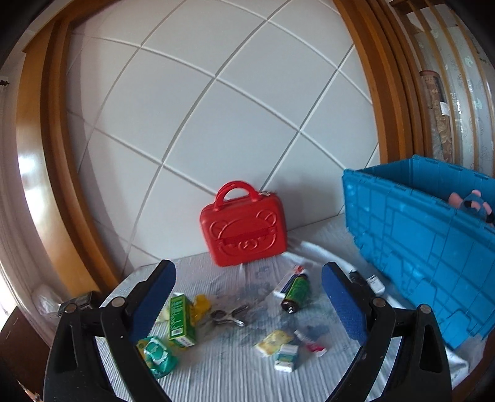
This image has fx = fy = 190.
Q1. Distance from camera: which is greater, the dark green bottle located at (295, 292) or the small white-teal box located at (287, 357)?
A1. the dark green bottle

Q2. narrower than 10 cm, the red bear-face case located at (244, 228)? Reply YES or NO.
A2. NO

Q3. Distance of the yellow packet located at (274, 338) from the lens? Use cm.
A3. roughly 36.0 cm

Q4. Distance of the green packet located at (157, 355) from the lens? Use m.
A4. roughly 0.329 m

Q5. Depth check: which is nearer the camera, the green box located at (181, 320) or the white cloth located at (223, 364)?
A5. the white cloth

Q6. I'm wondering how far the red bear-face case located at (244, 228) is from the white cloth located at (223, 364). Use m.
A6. roughly 0.423 m

